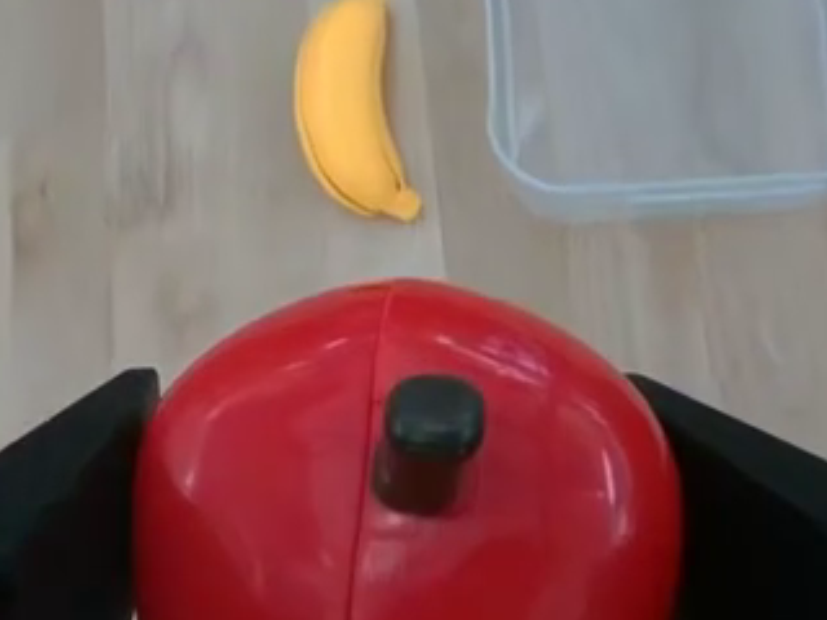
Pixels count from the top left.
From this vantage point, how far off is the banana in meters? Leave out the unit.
0.31

